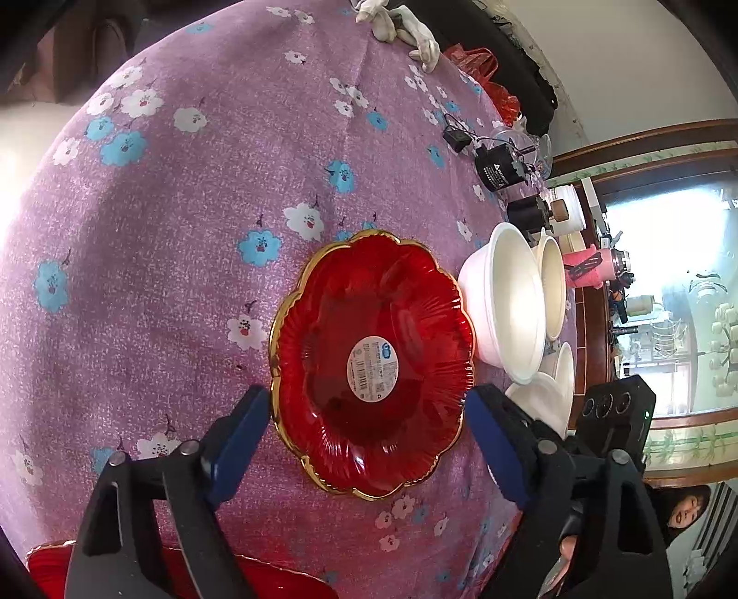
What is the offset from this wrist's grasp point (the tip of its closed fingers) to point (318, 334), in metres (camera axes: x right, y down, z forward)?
(-0.028, -0.021, 0.030)

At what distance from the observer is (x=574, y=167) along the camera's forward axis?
48.14 inches

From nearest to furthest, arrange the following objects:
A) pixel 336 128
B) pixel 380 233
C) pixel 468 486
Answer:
pixel 380 233, pixel 336 128, pixel 468 486

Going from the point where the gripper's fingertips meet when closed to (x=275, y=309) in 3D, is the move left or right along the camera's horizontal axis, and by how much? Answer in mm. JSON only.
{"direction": "left", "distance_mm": 49}

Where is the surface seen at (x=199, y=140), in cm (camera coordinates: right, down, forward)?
(-9.3, -9.3, 11.4)

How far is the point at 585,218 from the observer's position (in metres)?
1.058

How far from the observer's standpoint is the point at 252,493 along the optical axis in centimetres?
12.0

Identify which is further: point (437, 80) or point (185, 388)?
point (437, 80)

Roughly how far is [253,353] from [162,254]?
0.068 meters

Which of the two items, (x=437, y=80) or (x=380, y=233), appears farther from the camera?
(x=437, y=80)

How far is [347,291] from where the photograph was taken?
17.5cm

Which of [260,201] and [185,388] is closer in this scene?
[185,388]

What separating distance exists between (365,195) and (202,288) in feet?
0.428

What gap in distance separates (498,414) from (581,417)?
0.657 feet

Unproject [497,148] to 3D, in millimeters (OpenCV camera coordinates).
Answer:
(172, -217, 305)

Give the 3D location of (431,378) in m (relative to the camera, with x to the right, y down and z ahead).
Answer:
(0.048, 0.052, 0.211)

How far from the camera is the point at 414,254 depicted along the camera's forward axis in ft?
0.602

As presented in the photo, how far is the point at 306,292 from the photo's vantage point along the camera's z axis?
0.130 metres

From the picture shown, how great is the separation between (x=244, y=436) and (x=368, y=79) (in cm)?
31.0

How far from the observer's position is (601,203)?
1.101 metres

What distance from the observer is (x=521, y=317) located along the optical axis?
0.955 ft

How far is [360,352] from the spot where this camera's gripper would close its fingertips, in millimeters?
49

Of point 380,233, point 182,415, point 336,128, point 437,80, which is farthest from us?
point 437,80

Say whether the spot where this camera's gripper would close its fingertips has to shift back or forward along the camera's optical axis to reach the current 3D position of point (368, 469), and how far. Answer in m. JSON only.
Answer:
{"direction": "forward", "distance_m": 0.025}

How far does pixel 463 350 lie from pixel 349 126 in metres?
0.197

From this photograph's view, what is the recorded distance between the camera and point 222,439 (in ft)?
0.234

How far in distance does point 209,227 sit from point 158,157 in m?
0.051
